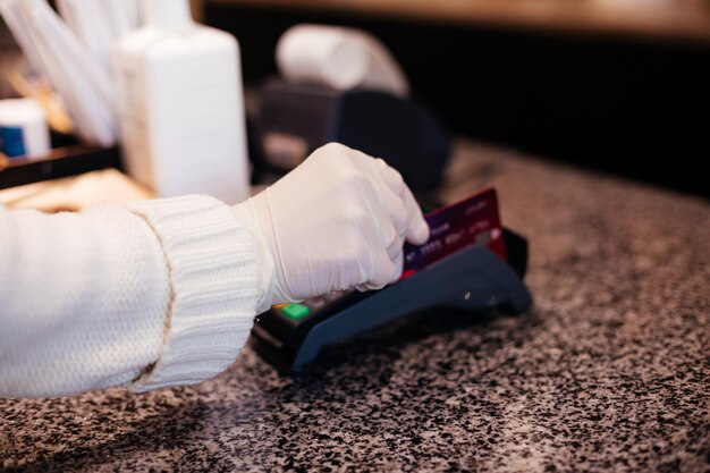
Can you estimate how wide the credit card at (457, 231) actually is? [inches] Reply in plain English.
A gripper closing on the credit card at (457, 231) needs an opening of about 3.0 inches.
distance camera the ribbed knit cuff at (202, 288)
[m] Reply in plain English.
The depth of the ribbed knit cuff at (202, 288) is 0.641 meters.
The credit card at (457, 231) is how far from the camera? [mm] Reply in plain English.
The camera sees the credit card at (457, 231) at a depth of 764 millimeters.
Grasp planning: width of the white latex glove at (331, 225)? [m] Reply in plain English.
The estimated width of the white latex glove at (331, 225) is 0.101 meters.
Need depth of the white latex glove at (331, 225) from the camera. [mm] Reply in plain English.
Measured from the camera, the white latex glove at (331, 225) is 672 millimeters away.
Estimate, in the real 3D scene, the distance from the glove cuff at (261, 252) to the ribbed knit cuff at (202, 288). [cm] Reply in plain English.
The segment joining the glove cuff at (261, 252) and the ribbed knit cuff at (202, 288) has a length of 5.2 centimeters.
